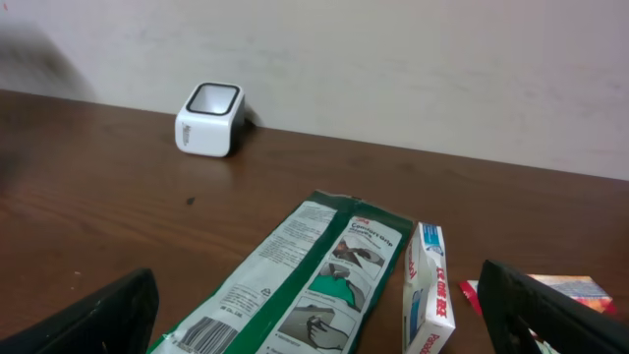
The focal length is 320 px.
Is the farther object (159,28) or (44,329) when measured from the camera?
(159,28)

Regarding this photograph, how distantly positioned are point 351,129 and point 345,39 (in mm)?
161

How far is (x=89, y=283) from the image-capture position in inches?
11.24

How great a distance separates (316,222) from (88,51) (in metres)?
0.583

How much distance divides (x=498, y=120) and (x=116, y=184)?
24.24 inches

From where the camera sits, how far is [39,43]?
62.4 cm

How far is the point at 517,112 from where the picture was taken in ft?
1.799

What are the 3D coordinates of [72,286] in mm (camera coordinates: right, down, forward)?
(-213, 99, 281)

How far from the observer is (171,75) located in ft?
2.013

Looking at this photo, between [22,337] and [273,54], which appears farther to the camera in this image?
[273,54]

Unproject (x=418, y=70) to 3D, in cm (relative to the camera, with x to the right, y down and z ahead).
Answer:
(18.0, -17.8, 53.7)

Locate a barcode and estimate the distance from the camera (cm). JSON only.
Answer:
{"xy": [200, 333], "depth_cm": 24.1}

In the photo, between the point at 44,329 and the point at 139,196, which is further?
the point at 139,196

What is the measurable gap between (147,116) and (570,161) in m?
0.804

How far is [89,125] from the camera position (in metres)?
0.566

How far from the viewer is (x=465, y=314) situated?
296 millimetres

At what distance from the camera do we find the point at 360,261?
1.036 ft

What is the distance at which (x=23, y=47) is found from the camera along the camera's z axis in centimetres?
63.3
